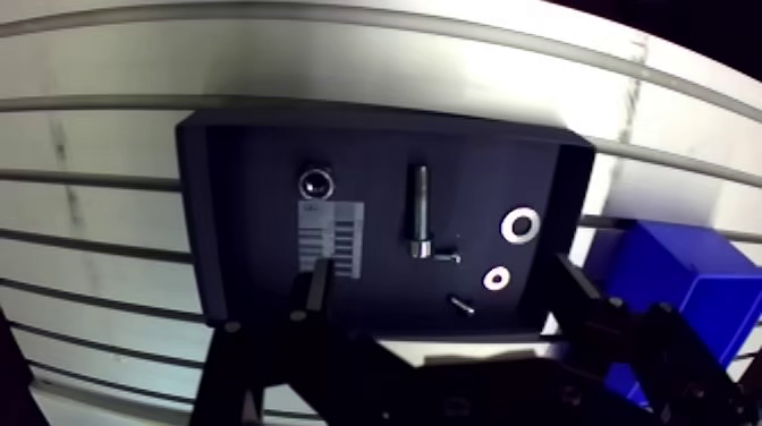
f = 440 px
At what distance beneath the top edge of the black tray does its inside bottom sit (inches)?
1

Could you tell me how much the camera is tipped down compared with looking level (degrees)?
63

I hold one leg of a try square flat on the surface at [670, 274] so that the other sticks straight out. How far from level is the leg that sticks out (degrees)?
4

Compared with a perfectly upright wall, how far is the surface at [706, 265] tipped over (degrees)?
5

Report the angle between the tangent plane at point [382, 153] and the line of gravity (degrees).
88

